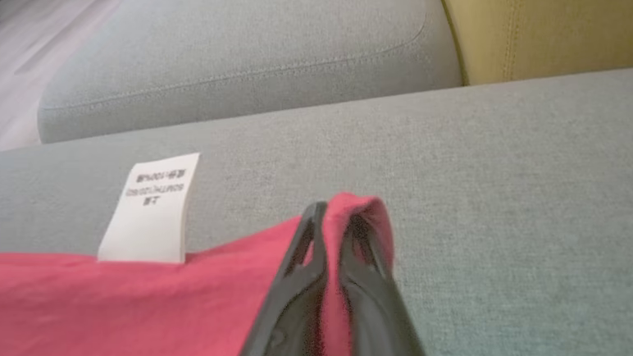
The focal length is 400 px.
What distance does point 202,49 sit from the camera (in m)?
0.489

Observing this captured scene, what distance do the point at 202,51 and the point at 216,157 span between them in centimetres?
25.0

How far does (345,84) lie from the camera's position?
442mm

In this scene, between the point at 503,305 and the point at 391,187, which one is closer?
the point at 503,305

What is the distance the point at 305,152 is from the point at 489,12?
24.9cm

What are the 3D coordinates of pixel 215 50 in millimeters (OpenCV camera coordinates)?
(-120, -151, 482)

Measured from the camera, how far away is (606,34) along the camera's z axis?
33.0cm

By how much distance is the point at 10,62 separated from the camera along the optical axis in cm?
175.7

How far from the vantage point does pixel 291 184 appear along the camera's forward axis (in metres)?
0.244

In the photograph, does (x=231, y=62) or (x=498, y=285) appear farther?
(x=231, y=62)

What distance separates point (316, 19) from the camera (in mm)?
470

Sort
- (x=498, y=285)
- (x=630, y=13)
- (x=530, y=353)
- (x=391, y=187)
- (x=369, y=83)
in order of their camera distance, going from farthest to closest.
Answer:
(x=369, y=83) > (x=630, y=13) > (x=391, y=187) > (x=498, y=285) > (x=530, y=353)

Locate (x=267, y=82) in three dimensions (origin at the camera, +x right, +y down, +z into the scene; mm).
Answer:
(-55, -107, 456)

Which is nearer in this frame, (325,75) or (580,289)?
(580,289)

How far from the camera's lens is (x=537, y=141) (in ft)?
0.751

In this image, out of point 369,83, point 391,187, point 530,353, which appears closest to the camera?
point 530,353

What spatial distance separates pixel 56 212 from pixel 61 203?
0.034 feet

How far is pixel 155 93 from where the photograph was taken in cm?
48.7

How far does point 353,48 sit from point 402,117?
7.50 inches

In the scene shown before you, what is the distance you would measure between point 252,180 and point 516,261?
156mm

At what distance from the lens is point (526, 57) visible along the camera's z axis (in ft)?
1.214

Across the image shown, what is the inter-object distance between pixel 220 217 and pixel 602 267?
0.623ft

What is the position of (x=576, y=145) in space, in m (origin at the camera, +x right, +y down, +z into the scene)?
(0.146, -0.018, 0.220)
